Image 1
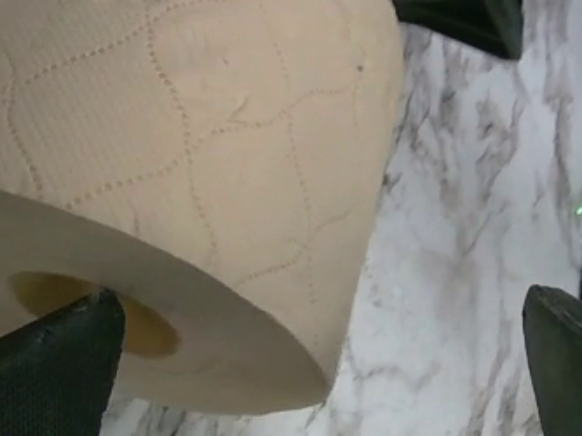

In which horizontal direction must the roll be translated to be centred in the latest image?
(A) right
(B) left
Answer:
A
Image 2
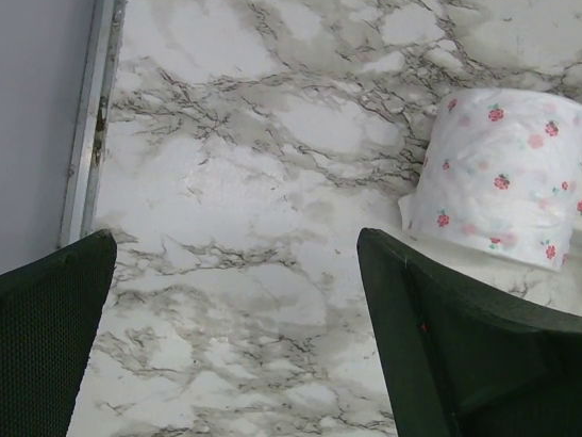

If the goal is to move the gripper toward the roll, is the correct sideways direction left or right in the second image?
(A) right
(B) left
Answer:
A
